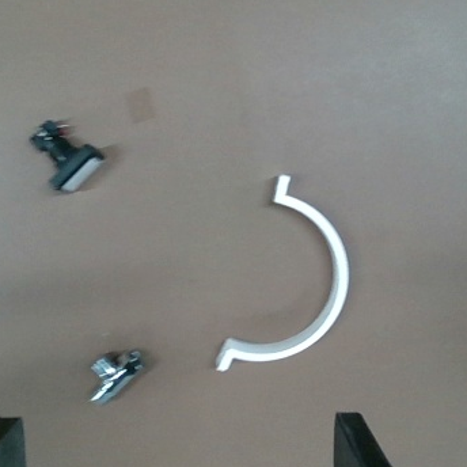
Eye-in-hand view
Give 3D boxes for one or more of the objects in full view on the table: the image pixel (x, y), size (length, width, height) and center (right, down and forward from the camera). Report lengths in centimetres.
silver metal fitting: [114, 371]; [6.2, 3.5, 1.9]; [-11.8, 13.5, 50.9] cm
white curved plastic handle: [232, 349]; [19.3, 9.5, 1.7]; [5.8, 5.2, 50.7] cm

